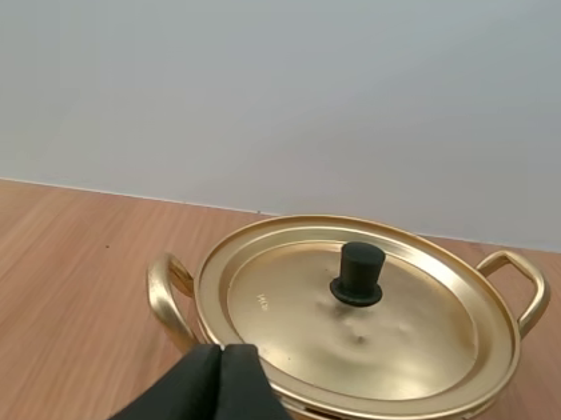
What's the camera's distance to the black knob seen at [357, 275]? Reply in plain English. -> 25.6 centimeters from the camera.
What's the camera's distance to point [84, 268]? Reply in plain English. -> 38.5 centimeters from the camera.
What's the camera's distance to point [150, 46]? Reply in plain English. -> 43.1 centimeters from the camera.
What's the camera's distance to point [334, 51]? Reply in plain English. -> 42.7 centimeters from the camera.
